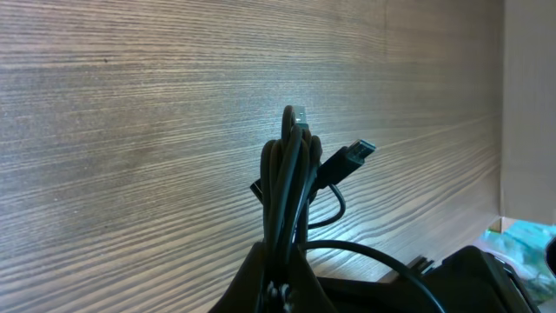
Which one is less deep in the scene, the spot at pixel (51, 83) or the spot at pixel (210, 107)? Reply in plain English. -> the spot at pixel (51, 83)
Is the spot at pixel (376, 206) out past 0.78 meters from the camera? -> Nope
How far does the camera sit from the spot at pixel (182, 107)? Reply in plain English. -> 0.242 meters or so.
